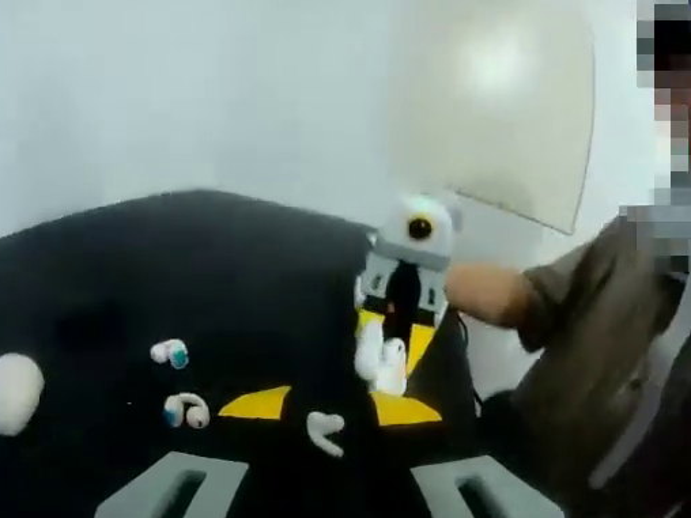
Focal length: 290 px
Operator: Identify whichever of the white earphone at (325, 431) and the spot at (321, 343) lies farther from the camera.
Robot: spot at (321, 343)
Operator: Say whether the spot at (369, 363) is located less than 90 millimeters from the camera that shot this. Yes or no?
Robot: No
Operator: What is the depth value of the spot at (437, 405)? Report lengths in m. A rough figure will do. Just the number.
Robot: 0.19
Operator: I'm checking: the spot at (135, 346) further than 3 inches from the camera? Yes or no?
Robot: Yes
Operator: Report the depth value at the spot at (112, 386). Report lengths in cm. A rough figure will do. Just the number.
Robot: 13
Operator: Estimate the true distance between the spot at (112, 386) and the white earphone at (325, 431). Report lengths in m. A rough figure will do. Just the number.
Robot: 0.14
